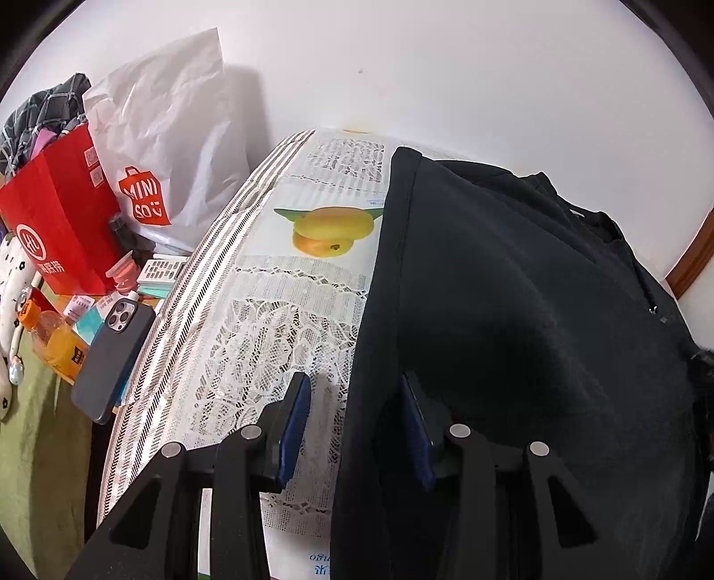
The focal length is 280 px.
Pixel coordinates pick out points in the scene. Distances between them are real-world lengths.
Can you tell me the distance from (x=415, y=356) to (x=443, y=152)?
0.317m

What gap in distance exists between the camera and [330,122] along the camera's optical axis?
315 millimetres

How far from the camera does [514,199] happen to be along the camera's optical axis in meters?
0.236

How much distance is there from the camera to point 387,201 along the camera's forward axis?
0.618 ft

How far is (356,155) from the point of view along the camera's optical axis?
27.0cm

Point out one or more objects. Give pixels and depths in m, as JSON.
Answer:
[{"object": "cloth", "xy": [276, 339], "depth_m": 0.139}]

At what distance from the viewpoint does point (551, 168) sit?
0.981 feet

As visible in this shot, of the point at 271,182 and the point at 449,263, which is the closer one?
the point at 449,263

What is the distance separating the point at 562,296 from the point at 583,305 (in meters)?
0.028

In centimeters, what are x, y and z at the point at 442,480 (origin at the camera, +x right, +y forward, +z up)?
(2.5, 6.3, -4.9)

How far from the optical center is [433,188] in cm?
19.9

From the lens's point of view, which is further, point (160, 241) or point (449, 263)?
point (160, 241)

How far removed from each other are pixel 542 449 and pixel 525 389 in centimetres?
7.4

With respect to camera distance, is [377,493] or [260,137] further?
[260,137]

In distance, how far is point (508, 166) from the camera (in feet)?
1.048

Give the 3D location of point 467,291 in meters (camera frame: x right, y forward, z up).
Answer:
(0.067, 0.151, 0.010)

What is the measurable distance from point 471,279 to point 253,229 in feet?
0.502

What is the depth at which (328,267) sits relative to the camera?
171 mm
